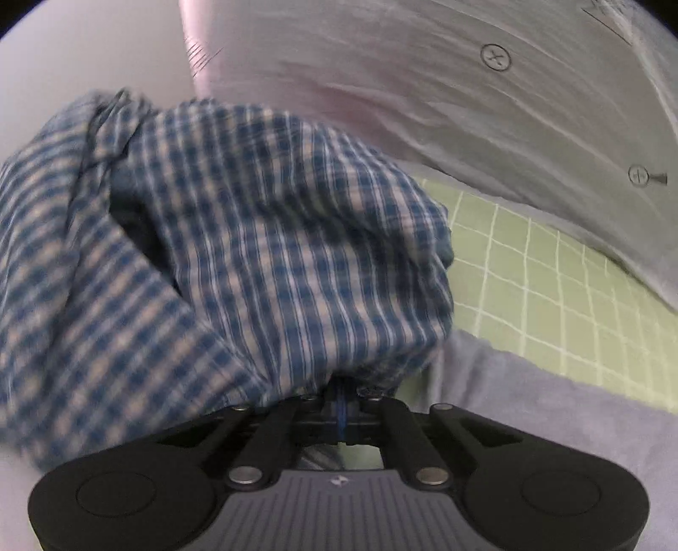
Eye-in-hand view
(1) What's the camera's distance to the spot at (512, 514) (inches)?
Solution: I'd estimate 1.7 in.
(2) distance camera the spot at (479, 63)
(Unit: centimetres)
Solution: Close to 21.1 cm.
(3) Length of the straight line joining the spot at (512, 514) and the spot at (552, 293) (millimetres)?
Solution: Best guess: 244 mm.
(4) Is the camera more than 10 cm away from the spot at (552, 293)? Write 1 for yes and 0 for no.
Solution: 1
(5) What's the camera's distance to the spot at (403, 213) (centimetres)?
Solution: Somewhere near 11.2 cm.
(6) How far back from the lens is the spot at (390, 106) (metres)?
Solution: It's about 0.293 m away.
